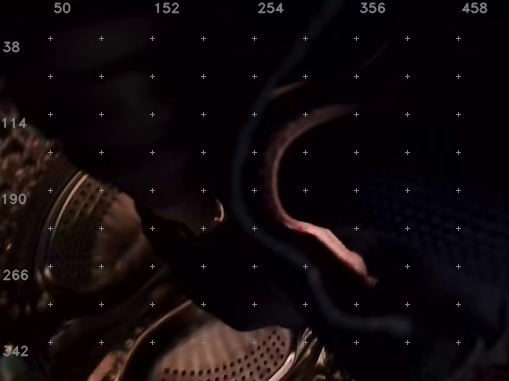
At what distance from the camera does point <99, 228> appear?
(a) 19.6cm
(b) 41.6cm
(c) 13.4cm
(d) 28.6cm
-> (b) 41.6cm
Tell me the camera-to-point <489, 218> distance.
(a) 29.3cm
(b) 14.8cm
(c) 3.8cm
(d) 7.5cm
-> (d) 7.5cm
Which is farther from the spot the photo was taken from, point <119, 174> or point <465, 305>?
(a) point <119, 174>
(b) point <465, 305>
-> (a) point <119, 174>
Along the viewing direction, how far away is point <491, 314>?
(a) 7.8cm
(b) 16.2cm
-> (a) 7.8cm
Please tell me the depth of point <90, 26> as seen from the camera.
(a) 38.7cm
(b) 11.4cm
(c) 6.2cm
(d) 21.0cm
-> (c) 6.2cm
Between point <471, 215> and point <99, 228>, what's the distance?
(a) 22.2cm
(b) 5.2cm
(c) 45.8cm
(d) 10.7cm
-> (c) 45.8cm
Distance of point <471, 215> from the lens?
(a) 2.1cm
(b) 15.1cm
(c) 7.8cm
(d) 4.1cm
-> (c) 7.8cm
